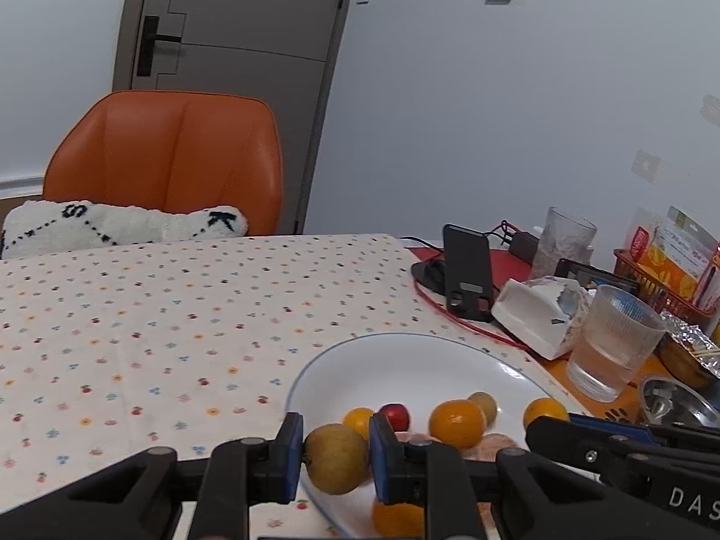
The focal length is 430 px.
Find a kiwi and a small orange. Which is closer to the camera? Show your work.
Kiwi: at (334, 447), depth ~ 13.6 cm
Small orange: at (457, 424), depth ~ 25.9 cm
Depths: 13.6 < 25.9
Answer: kiwi
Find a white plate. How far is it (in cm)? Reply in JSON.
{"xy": [420, 373], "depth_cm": 32.2}
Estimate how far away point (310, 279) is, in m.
0.458
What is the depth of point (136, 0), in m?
1.056
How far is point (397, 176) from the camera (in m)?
1.343
